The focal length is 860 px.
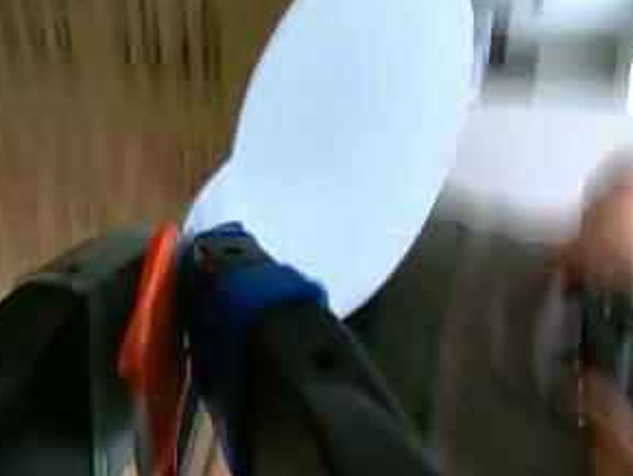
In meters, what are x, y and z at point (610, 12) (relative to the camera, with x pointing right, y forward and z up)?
(0.836, 2.487, 0.647)

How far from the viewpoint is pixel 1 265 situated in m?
0.18

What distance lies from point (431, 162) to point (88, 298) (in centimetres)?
9.8

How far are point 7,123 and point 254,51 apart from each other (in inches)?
2.02

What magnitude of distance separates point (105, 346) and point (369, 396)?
3.5 centimetres

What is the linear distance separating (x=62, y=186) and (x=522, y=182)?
7.861ft

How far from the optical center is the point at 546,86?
2.52 m

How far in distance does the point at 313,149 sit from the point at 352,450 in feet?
0.28

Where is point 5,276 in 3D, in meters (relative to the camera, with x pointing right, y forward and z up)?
(-0.067, 0.181, -0.008)

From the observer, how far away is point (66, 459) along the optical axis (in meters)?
0.09

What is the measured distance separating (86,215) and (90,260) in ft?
0.20

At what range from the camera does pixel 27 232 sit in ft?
0.56

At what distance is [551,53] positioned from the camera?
253.9 centimetres

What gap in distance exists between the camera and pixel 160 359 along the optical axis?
0.340 feet

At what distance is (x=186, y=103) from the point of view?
14.5 cm

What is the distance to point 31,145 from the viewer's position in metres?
0.16

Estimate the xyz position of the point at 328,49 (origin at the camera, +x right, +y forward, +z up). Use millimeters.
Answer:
(2, 140, 31)

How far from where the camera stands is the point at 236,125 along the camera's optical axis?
0.461 ft
